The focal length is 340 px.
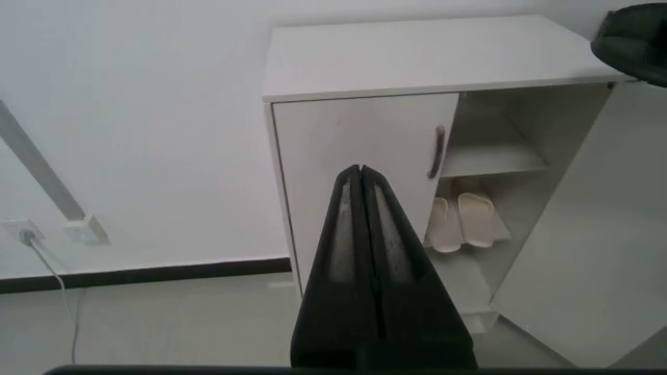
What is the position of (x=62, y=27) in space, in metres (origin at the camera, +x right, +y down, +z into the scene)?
(-0.504, -0.305, 0.635)

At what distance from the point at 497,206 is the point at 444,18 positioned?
482 millimetres

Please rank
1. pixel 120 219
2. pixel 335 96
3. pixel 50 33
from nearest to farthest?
pixel 335 96, pixel 50 33, pixel 120 219

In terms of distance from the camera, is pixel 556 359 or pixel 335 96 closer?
pixel 335 96

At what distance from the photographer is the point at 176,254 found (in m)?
1.090

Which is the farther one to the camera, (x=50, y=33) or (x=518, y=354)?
(x=518, y=354)

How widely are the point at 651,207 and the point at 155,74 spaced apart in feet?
3.056

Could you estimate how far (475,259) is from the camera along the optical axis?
103.4cm

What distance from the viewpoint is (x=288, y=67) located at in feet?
1.605

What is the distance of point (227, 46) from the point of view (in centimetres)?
68.0

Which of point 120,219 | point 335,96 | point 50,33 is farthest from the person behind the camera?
point 120,219

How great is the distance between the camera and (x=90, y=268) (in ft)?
3.603

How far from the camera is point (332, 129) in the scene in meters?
0.472

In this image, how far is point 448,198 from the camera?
2.961 ft

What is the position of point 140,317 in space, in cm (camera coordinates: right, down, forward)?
(-60.7, 40.1, 107.5)

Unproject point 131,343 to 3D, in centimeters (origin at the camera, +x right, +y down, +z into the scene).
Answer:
(-60.2, 46.0, 102.1)

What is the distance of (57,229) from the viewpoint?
0.973m

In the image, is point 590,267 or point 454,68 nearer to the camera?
point 454,68

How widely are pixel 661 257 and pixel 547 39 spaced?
415 mm

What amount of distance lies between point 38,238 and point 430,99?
115.2 cm

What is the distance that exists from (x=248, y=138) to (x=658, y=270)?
0.839 metres

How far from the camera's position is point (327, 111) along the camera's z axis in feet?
1.483

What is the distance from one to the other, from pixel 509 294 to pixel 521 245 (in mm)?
159
